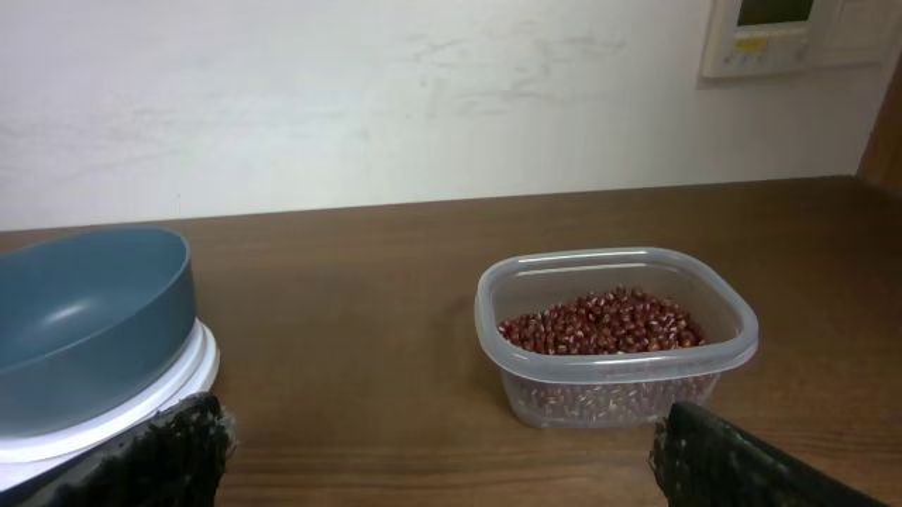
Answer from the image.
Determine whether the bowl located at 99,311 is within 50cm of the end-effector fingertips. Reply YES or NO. YES
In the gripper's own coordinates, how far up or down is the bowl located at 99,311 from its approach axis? 11.9cm down
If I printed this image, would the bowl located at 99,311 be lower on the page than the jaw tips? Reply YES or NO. NO
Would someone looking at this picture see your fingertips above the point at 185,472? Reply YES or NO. YES
